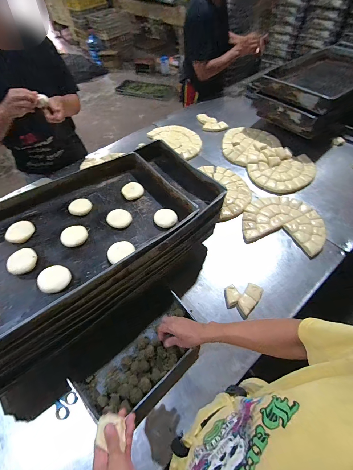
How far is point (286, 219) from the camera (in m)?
0.908
